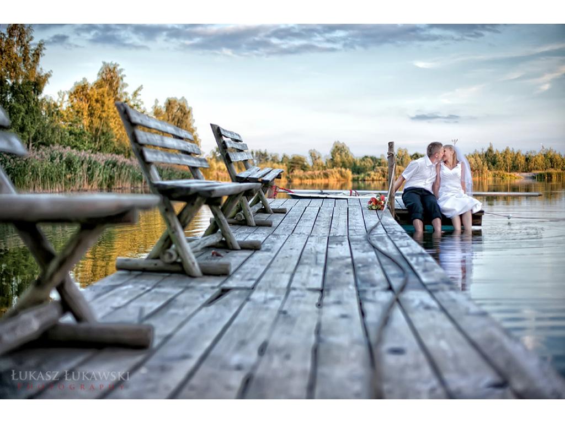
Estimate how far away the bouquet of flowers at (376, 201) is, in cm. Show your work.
Opposite edges: (367, 202), (385, 202)
Physical size ~ 21.1 cm
Apparent size = 385 - 367 = 18 px
Focal length ~ 530 px
Depth = focal length * physical size / apparent size = 530 * 21.1 / 18 = 621.3 cm
